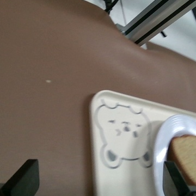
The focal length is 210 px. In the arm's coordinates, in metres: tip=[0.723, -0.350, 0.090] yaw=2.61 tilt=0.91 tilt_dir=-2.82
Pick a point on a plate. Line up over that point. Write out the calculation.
Plate: at (161, 145)
Going straight down, the gripper lands at: (50, 186)
Offset right in the image ≈ 0.153 m
Offset up in the image ≈ 0.065 m
Image right, in the arm's axes = (cos(yaw), sin(yaw)) = (cos(2.61), sin(2.61)) = (-0.862, 0.507)
Image up, in the arm's axes = (-sin(yaw), cos(yaw)) = (-0.507, -0.862)
Move = offset right × image right + offset up × image up = 0.153 × (-0.862, 0.507) + 0.065 × (-0.507, -0.862) = (-0.165, 0.022) m
New position = tip + move = (0.723, -0.350) + (-0.165, 0.022) = (0.558, -0.328) m
Length of the move = √((-0.165)² + 0.022²) = 0.166 m
Lined up before moving (within 0.02 m)? 0.166 ≥ 0.02, so no
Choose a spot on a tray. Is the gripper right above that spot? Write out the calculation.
Tray: at (124, 194)
Going straight down, the gripper lands at: (50, 186)
Offset right in the image ≈ 0.104 m
Offset up in the image ≈ -0.001 m
Image right, in the arm's axes = (cos(yaw), sin(yaw)) = (cos(2.61), sin(2.61)) = (-0.862, 0.507)
Image up, in the arm's axes = (-sin(yaw), cos(yaw)) = (-0.507, -0.862)
Move = offset right × image right + offset up × image up = 0.104 × (-0.862, 0.507) + (-0.001) × (-0.507, -0.862) = (-0.089, 0.054) m
New position = tip + move = (0.723, -0.350) + (-0.089, 0.054) = (0.634, -0.296) m
Length of the move = √((-0.089)² + 0.054²) = 0.104 m
Lined up (within 0.02 m)? 0.104 ≥ 0.02, so no
